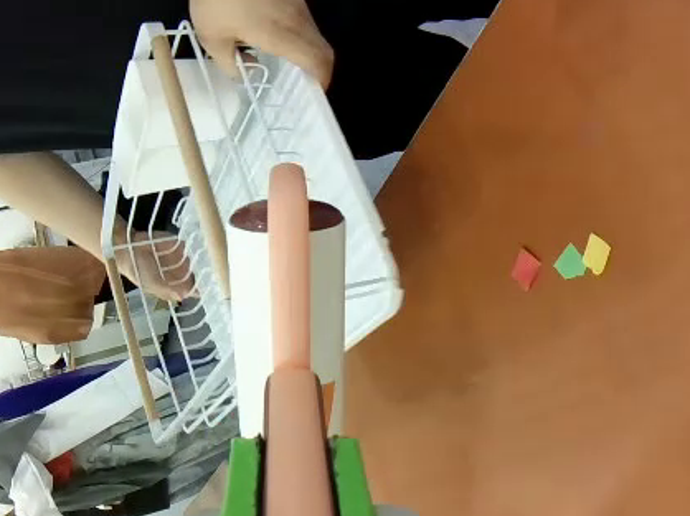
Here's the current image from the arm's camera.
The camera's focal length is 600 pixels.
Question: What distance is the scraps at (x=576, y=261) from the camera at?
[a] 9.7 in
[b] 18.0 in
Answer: [b]

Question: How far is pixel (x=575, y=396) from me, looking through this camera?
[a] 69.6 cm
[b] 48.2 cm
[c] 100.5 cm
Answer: [b]

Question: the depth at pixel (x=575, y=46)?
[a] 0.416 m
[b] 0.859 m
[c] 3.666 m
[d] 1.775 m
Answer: [a]

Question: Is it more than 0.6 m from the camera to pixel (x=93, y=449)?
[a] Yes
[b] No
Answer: [a]

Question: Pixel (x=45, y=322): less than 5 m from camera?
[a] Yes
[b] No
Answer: [a]

